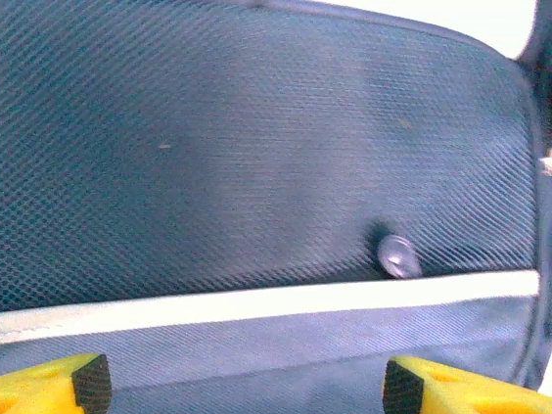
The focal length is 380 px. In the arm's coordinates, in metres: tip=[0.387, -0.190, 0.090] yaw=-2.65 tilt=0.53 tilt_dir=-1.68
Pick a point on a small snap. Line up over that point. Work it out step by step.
Small snap: pixel (398, 256)
Going straight down, the gripper lands at: (210, 332)
Error right in the picture ≈ 0.071 m
Error up in the picture ≈ 0.024 m
Picture right, in the arm's axes = (cos(yaw), sin(yaw)) = (cos(-2.65), sin(-2.65)) = (-0.882, -0.472)
Picture up, in the arm's axes = (-sin(yaw), cos(yaw)) = (0.472, -0.882)
Move = error right × picture right + error up × picture up = 0.071 × (-0.882, -0.472) + 0.024 × (0.472, -0.882) = (-0.051, -0.055) m
Goal = tip + move = (0.387, -0.190) + (-0.051, -0.055) = (0.336, -0.245) m
Distance to move = √((-0.051)² + (-0.055)²) = 0.075 m
Lined up before moving (within 0.02 m)? 0.075 ≥ 0.02, so no
